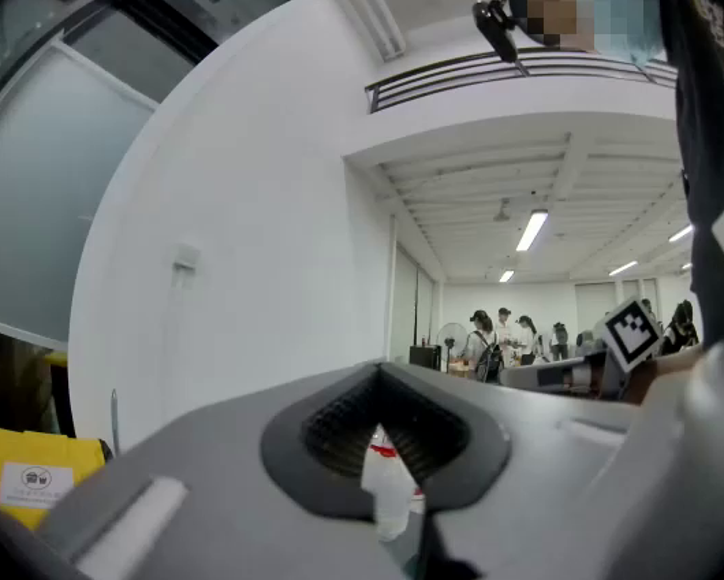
At what distance from the camera does the spot at [499, 133] appear?
It's roughly 101 centimetres from the lens.
Does the spot at [242, 101] sit beyond the 200 centimetres mark from the camera?
no
distance from the spot at [399, 96] to the spot at [499, 133]?
They're about 120 centimetres apart.
